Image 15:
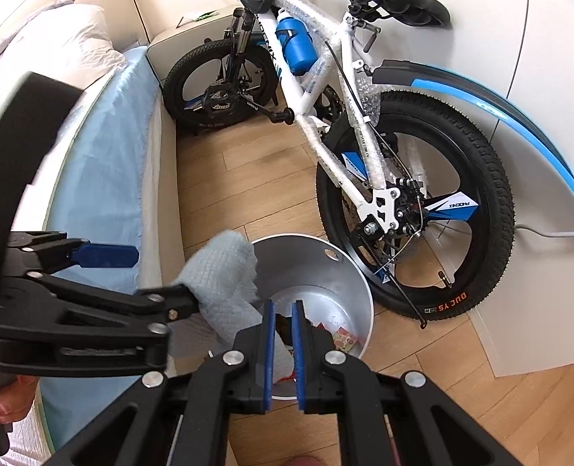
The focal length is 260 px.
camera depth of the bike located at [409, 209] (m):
0.343
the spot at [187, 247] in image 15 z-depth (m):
0.730
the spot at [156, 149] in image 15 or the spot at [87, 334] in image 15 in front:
spot at [87, 334] in image 15
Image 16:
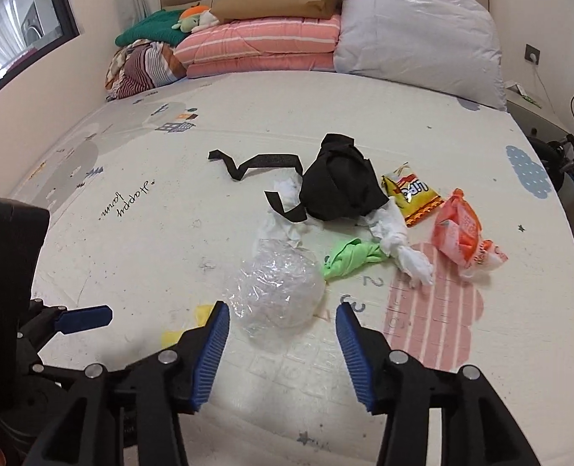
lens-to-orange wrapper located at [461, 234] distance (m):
0.210
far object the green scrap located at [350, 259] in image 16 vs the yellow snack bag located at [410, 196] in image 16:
yellow snack bag
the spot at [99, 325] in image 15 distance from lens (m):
0.070
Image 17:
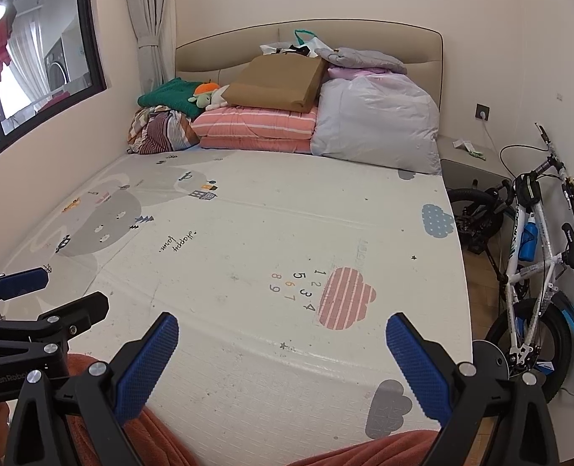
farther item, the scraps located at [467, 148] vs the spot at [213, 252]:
scraps located at [467, 148]
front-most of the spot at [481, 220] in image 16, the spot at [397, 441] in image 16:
spot at [397, 441] in image 16
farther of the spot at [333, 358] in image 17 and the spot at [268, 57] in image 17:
spot at [268, 57] in image 17
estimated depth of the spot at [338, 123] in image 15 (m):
0.463
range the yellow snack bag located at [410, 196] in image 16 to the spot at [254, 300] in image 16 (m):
0.217
